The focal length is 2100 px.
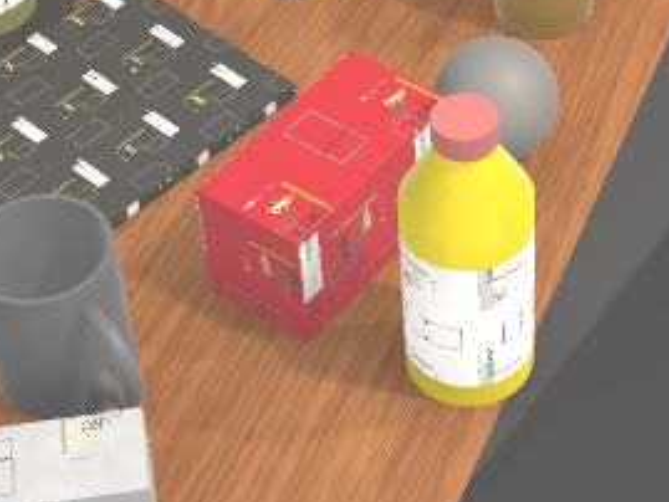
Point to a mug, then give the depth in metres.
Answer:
[60, 331], 0.971 metres

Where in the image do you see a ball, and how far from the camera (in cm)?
[508,88], 107.0 cm

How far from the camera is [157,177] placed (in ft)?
3.65

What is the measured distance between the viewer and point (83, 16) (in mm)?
1206

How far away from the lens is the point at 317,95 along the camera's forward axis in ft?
3.46

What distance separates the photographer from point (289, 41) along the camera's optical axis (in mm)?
1195

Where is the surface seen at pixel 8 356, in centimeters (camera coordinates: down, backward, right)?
(5.0, -98.9, -15.2)

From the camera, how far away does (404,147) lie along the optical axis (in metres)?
1.03

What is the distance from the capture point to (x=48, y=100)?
115.9 centimetres

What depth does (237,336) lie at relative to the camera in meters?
1.05

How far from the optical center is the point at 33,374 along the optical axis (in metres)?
0.99

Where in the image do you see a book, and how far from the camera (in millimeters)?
(70, 120), 1147 millimeters

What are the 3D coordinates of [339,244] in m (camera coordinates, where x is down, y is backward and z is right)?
(-0.003, -1.021, 0.002)
